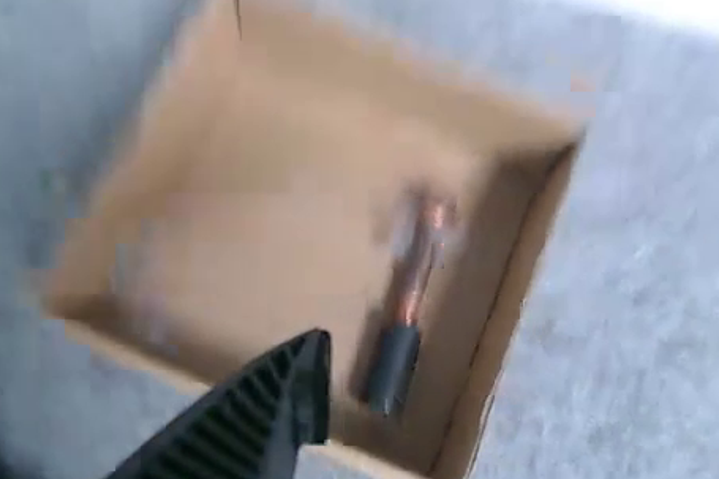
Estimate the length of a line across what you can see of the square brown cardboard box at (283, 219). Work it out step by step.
Real size ≈ 16.0 cm
Opposite edges: (120, 151), (517, 316)
Size in pixels = √((517 − 120)² + (316 − 151)²) = 430 px
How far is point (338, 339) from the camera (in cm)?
29.8
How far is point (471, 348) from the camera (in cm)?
30.2
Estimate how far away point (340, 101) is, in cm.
32.5
